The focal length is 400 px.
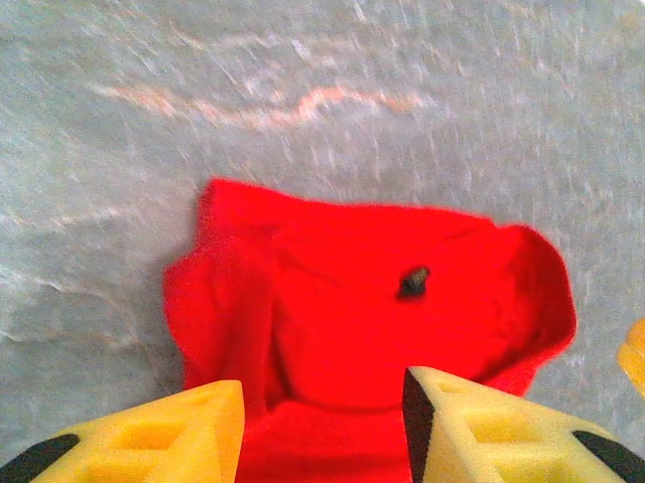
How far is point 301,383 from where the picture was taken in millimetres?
157

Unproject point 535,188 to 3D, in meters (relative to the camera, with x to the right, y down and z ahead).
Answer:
(0.170, -0.042, 0.307)

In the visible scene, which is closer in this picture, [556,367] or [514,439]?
[514,439]

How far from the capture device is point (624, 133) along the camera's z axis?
380 mm

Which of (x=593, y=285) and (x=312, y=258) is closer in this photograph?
(x=312, y=258)

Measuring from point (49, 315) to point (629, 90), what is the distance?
50.4 cm

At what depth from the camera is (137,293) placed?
0.164 m

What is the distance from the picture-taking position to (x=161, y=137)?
170 millimetres

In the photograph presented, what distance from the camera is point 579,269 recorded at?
33.8 centimetres

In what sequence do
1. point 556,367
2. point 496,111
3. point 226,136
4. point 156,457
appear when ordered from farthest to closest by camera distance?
1. point 556,367
2. point 496,111
3. point 226,136
4. point 156,457

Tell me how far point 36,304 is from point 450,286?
0.183 m

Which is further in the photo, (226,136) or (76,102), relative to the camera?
(226,136)

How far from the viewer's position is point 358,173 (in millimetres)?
221

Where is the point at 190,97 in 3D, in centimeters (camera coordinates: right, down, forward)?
(-5.6, -6.5, 17.6)

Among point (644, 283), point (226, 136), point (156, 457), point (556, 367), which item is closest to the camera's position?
point (156, 457)

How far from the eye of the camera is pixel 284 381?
156mm

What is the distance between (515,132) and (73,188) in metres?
0.287

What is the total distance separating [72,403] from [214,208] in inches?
3.68

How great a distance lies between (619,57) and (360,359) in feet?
1.340

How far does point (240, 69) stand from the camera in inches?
7.38

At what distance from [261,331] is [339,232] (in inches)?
2.35

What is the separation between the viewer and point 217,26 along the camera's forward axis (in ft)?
0.597

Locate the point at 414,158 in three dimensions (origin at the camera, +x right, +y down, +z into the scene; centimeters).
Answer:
(6.0, -5.2, 24.3)
